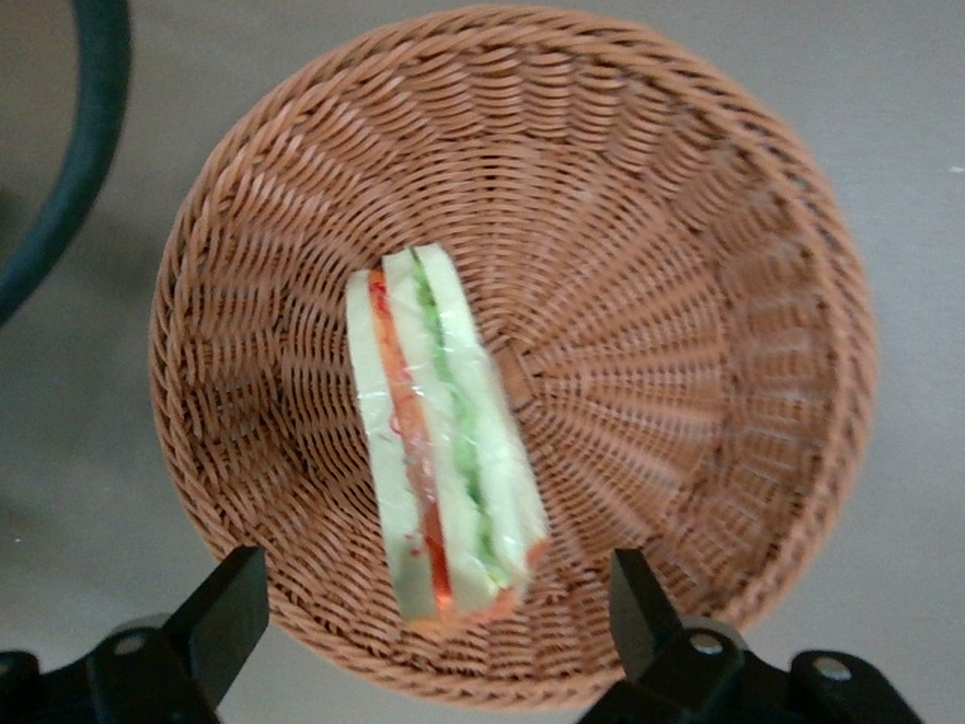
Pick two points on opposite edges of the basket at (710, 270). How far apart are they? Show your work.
Physical span ≈ 29.2 cm
Opposite edges: (186, 508), (832, 197)
Span in pixels = √((832 − 186)² + (508 − 197)²) = 717 px
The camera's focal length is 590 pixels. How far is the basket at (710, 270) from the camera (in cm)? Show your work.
Depth = focal length × physical span / span in pixels = 590 × 29.2 / 717 = 24.0 cm
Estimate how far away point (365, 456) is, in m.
0.289
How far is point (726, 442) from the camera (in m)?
0.271
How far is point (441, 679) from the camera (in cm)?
26.6
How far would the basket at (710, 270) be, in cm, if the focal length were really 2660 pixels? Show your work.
Depth = focal length × physical span / span in pixels = 2660 × 29.2 / 717 = 108.3 cm
